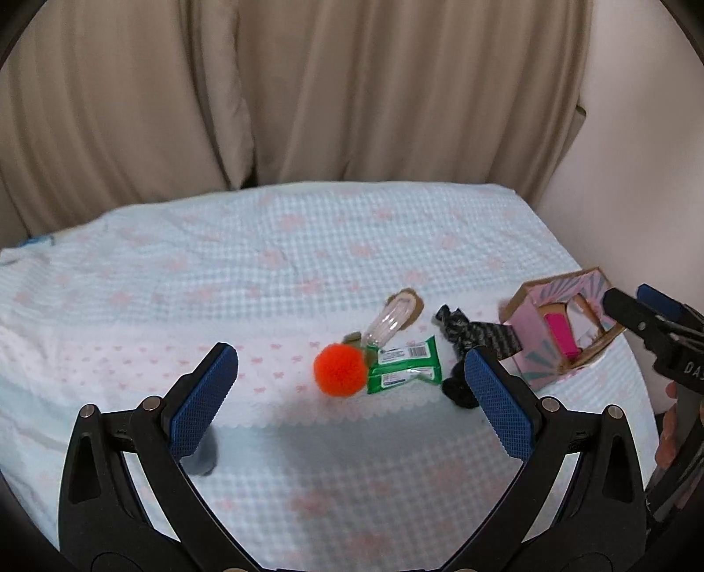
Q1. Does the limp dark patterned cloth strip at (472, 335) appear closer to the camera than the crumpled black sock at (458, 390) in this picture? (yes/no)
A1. no

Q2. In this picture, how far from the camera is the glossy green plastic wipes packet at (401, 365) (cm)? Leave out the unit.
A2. 36.5

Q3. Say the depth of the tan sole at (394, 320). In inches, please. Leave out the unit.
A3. 16.4

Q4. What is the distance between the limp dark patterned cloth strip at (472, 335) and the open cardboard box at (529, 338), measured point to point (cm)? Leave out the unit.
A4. 11.2

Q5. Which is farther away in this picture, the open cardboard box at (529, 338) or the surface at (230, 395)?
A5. open cardboard box at (529, 338)

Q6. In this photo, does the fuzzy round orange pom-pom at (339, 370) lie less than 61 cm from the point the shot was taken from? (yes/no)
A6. yes

